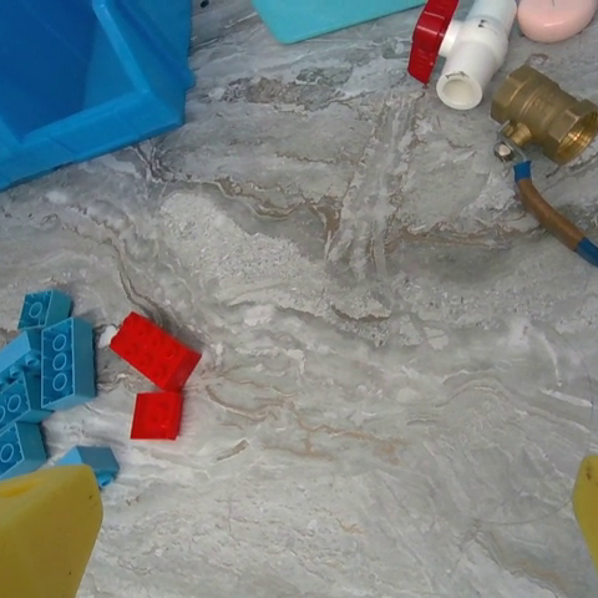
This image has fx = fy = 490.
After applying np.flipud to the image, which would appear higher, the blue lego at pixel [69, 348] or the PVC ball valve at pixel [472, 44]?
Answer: the blue lego
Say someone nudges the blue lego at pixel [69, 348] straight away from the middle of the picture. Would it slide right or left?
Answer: left
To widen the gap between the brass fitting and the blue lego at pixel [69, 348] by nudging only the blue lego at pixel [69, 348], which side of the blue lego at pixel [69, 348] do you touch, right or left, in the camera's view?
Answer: right
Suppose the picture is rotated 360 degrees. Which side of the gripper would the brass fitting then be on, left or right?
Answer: right
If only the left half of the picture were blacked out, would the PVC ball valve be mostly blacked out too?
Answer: no
